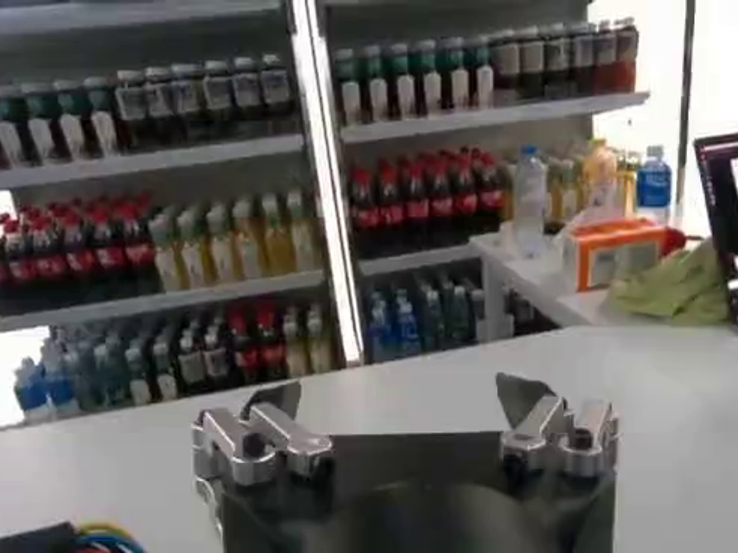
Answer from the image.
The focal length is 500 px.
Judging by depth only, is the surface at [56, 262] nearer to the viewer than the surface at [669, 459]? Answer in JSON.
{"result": false}
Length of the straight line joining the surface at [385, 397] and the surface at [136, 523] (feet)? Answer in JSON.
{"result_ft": 0.9}
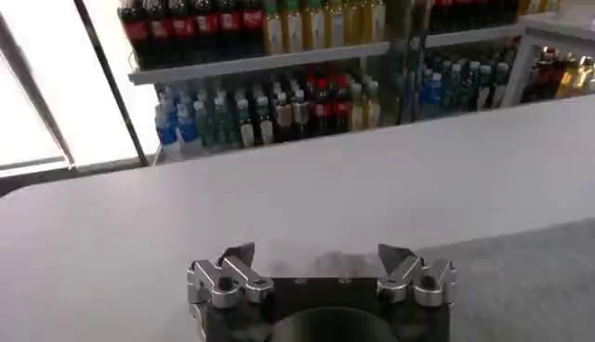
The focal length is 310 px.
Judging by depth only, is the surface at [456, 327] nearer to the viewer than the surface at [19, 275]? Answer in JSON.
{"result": true}
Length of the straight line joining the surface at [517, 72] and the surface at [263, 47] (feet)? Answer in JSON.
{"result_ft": 2.9}
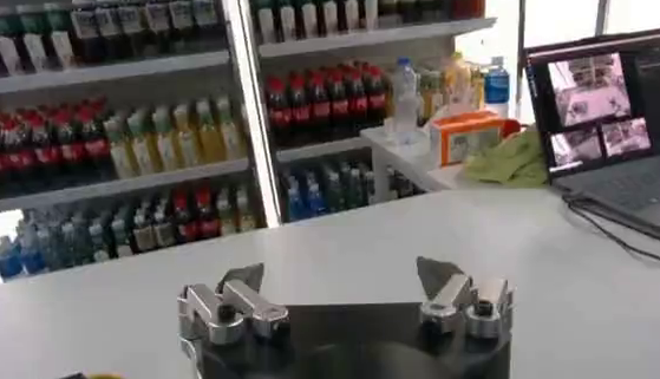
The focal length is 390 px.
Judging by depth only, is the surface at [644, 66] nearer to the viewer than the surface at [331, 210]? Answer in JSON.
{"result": true}
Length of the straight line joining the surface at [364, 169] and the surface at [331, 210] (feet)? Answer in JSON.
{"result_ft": 0.8}
